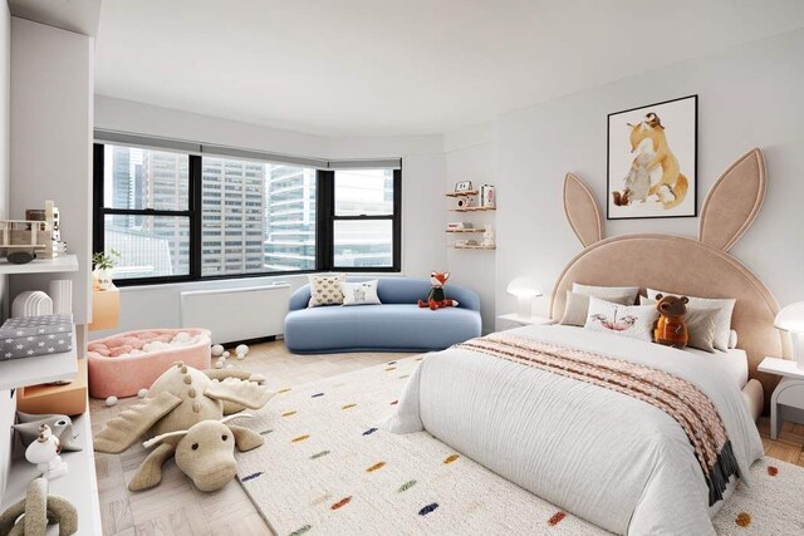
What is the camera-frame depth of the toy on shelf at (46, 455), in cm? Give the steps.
Opposite edges: (37, 435), (66, 472)
Real size across the view ≈ 17.9 cm
Size in the image = sqrt((66 - 37)^2 + (472 - 435)^2) = 47 px
Focal length ≈ 440 px
Distance = focal length * real size / size in the image = 440 * 17.9 / 47 = 167.6 cm
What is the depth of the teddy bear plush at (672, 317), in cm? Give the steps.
Opposite edges: (670, 294), (670, 346)
Real size across the view ≈ 35.4 cm
Size in the image = 346 - 294 = 52 px
Distance = focal length * real size / size in the image = 440 * 35.4 / 52 = 299.5 cm
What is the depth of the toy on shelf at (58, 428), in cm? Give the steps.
Opposite edges: (15, 431), (79, 433)
Real size across the view ≈ 28.0 cm
Size in the image = sqrt((79 - 15)^2 + (433 - 431)^2) = 64 px
Distance = focal length * real size / size in the image = 440 * 28.0 / 64 = 192.5 cm
